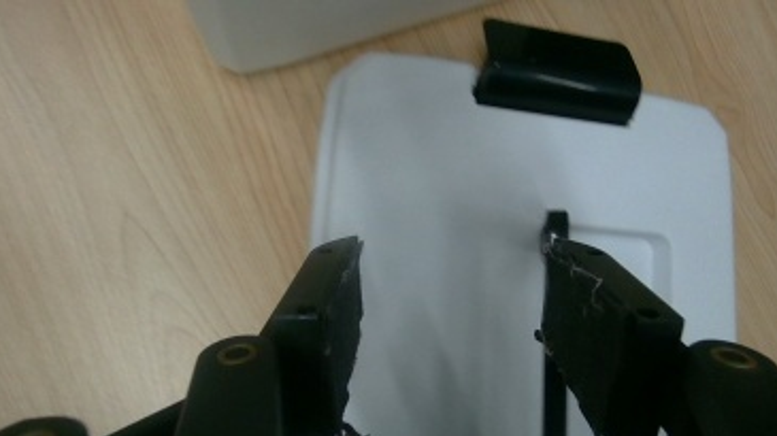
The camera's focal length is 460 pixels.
Would nudging the black latch leftward in the camera's view give it more room from the lid?
No.
Turning the photo upside down by flipping it top to bottom, on which side would the black latch appear, right or left?
Right.
If the picture loses rows of pixels from its bottom, does the black latch outlast the lid?
Yes.
